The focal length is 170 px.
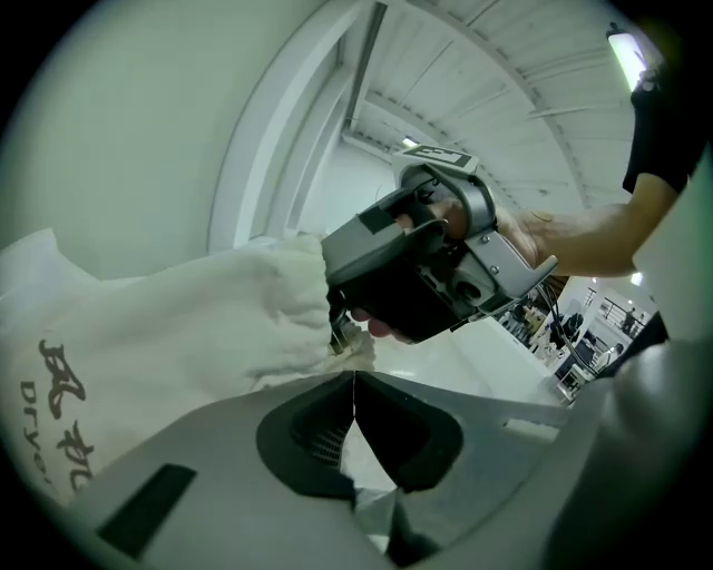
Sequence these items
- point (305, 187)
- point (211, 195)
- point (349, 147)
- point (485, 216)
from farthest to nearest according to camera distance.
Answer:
point (349, 147)
point (305, 187)
point (211, 195)
point (485, 216)

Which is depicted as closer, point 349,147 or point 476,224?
point 476,224

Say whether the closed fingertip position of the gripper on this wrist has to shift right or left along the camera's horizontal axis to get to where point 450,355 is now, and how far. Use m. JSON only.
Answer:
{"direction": "right", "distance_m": 1.043}

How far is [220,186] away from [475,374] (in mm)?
2678

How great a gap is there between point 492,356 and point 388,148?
450.7cm

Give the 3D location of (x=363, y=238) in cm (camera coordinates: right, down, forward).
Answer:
(0.5, -3.3, 11.3)

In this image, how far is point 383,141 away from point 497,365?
183.74 inches

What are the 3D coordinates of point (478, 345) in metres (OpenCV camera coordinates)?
(1.435, 0.694, 1.660)

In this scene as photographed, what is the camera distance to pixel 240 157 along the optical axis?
0.633 m

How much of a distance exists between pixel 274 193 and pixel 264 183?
356 mm

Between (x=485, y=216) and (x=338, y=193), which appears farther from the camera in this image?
(x=338, y=193)

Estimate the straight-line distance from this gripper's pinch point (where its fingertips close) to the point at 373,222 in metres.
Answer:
0.099

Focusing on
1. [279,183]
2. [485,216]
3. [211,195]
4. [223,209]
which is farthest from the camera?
[279,183]

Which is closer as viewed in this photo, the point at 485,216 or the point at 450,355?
the point at 485,216

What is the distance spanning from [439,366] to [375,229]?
1.800m

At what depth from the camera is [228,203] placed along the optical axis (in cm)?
72.2

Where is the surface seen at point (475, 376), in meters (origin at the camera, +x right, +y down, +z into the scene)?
(1.308, 0.993, 1.491)

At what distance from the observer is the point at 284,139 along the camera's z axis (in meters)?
1.146

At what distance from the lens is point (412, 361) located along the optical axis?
1451 mm

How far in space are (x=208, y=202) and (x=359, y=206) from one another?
361.8 cm

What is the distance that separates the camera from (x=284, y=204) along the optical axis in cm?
164.1

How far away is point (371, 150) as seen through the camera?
3.135m

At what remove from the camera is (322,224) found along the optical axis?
378.5cm

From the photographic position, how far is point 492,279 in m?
0.104

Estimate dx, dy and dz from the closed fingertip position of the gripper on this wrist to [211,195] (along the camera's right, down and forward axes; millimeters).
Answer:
(-752, -524, 535)

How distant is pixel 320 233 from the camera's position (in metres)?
3.853
